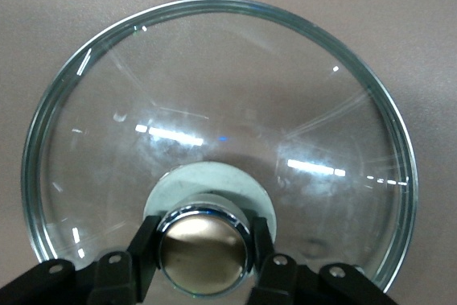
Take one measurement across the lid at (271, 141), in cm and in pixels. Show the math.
Actual span ≈ 23.4 cm
Opposite edges: (32, 125), (412, 151)
Apparent span = √((412 − 32)² + (151 − 125)²) = 381 px
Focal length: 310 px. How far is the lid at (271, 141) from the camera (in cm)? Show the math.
Depth = focal length × actual span / apparent span = 310 × 23.4 / 381 = 19.0 cm
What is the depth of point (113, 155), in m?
0.20
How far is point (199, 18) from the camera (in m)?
0.18
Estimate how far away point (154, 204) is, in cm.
16.0
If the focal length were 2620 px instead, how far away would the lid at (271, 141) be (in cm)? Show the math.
Depth = focal length × actual span / apparent span = 2620 × 23.4 / 381 = 160.9 cm
